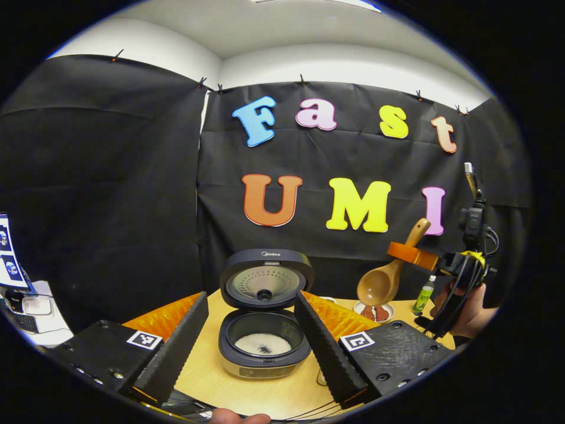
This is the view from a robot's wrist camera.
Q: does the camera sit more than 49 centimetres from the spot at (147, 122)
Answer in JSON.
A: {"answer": true}
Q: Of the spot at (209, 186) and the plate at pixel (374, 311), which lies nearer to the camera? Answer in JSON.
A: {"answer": "plate at pixel (374, 311)"}
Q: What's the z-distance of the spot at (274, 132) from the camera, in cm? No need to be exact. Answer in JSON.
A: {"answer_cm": 96}
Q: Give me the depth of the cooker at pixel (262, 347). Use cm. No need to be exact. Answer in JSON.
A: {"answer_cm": 40}
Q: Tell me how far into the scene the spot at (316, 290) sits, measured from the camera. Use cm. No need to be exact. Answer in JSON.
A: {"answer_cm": 94}
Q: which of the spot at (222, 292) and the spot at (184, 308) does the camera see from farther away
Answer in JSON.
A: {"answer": "spot at (222, 292)"}
